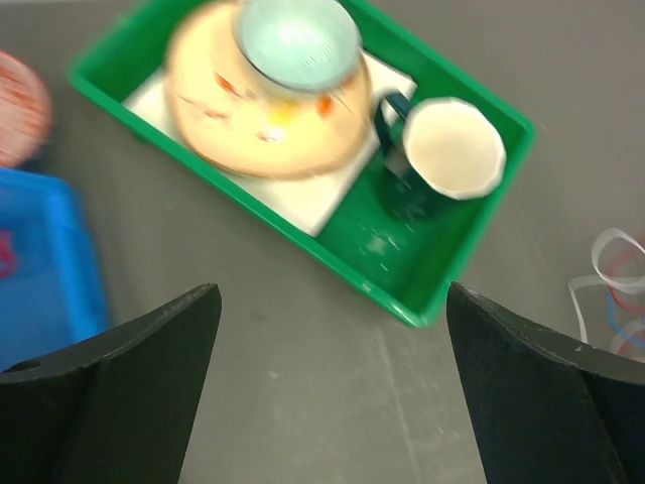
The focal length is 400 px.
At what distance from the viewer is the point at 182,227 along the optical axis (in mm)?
370

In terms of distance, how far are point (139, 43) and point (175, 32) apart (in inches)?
1.67

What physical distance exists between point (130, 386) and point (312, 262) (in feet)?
0.99

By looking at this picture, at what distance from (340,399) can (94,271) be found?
24.2cm

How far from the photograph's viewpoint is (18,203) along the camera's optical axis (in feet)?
0.98

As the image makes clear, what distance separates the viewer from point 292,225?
328mm

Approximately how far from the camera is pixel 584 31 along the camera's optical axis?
52.5 cm

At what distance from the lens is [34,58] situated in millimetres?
380

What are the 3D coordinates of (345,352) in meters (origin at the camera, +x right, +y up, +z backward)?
(0.017, -0.104, -0.374)

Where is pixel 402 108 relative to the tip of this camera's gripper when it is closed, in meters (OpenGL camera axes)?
(0.060, 0.129, -0.172)

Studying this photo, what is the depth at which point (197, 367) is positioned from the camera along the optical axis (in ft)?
0.41

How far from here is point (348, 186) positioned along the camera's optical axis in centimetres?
40.1

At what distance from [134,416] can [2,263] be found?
0.33 meters

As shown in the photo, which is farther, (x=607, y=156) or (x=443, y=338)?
(x=607, y=156)

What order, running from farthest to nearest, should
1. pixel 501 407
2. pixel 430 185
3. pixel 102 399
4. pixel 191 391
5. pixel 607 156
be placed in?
pixel 607 156
pixel 430 185
pixel 191 391
pixel 501 407
pixel 102 399

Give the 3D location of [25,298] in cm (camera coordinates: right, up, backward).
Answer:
(-25.7, -4.8, -33.1)

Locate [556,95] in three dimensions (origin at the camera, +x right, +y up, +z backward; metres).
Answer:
(0.288, 0.185, -0.490)

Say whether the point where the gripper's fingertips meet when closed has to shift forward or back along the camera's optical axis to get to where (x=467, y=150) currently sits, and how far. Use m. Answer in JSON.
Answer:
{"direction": "forward", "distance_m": 0.162}

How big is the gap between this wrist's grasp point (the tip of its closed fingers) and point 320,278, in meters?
0.24

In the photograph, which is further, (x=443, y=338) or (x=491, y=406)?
(x=443, y=338)

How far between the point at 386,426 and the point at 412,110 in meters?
0.28

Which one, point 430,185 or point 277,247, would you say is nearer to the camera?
point 430,185

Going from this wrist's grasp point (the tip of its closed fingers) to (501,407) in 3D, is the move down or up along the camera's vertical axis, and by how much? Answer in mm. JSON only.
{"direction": "down", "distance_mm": 23}

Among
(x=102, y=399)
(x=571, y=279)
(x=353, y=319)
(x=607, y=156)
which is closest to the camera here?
(x=102, y=399)

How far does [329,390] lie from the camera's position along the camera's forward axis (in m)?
0.36

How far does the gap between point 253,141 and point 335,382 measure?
24.0 cm

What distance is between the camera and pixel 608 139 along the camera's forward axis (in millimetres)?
490
